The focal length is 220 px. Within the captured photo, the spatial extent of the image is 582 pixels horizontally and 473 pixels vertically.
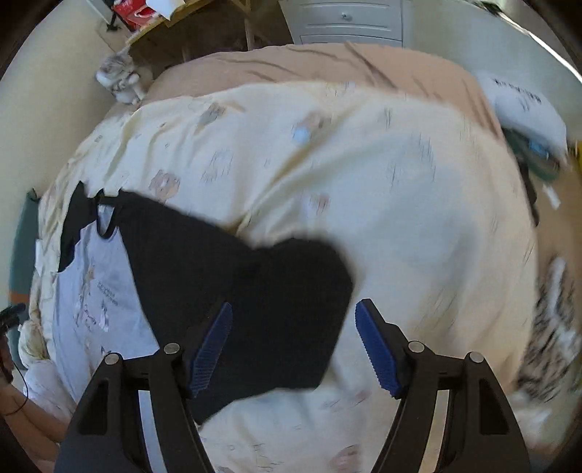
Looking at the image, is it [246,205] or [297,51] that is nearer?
[246,205]

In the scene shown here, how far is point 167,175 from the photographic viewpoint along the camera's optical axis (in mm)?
253

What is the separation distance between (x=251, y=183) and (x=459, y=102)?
0.963ft

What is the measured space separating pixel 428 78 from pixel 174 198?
38.7 cm

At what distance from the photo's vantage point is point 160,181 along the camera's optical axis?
256 millimetres

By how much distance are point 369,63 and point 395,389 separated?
0.39 metres

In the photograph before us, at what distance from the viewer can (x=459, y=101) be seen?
0.19m

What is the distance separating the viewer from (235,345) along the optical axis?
17.1cm

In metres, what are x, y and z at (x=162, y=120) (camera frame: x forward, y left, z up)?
(0.294, 0.220, 0.204)

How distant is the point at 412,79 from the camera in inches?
8.71

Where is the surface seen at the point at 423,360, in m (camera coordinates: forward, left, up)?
(0.063, -0.048, -0.044)

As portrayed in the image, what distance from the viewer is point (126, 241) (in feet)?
0.83

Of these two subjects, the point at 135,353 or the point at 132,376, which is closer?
the point at 132,376

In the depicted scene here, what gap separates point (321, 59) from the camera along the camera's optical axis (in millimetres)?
279

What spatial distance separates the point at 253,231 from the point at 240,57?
1.371 ft

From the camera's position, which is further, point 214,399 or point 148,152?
point 148,152

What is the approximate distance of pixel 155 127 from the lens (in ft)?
0.97
